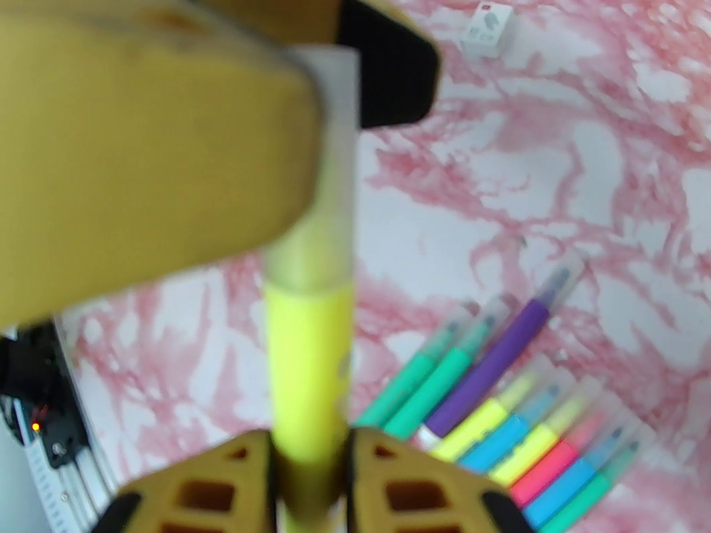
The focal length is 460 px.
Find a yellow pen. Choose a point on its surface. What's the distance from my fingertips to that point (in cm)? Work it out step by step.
Where the fingertips would meet: pixel (322, 456), depth ≈ 9.0 cm
Yellow pen: pixel (308, 265), depth ≈ 6.5 cm
Forward = object depth − fingertip depth = 6.5 − 9.0 = -2.5 cm
Right of the fingertips ≈ -0.3 cm
Down from the fingertips ≈ -4.4 cm
Total distance = √(forward² + right² + down²) = √((-2.5)² + (-0.3)² + (-4.4)²) = 5.1 cm
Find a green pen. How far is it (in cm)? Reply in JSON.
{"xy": [411, 376], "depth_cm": 23.9}
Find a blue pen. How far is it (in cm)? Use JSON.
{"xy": [480, 458], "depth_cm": 20.1}
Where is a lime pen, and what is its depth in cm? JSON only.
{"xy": [610, 475], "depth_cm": 16.6}
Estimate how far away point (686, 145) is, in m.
0.22
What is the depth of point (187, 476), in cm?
6.8
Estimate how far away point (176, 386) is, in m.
0.32
